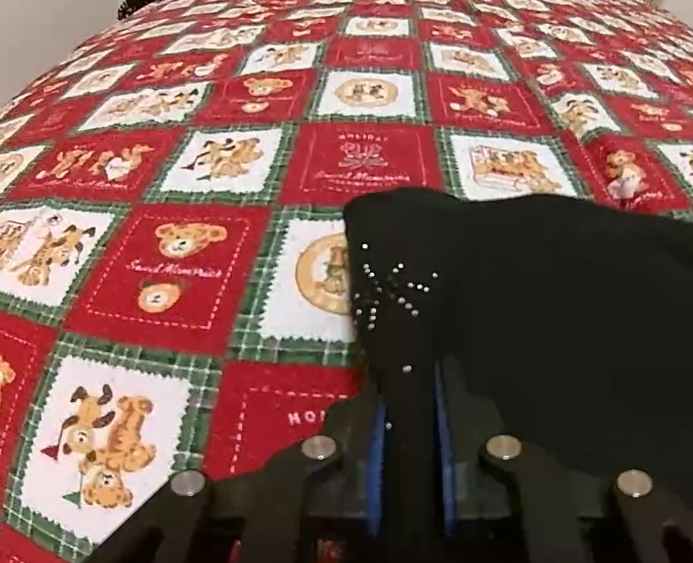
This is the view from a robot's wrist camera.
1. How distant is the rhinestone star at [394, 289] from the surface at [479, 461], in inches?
~2.8 in
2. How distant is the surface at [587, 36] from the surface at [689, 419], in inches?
~24.5 in
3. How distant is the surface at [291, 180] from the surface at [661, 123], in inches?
~12.6 in
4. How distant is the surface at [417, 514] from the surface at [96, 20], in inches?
~84.7 in
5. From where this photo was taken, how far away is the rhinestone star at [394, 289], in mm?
I'd estimate 136 mm.
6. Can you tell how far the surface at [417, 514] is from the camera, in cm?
Approximately 9.0 cm.
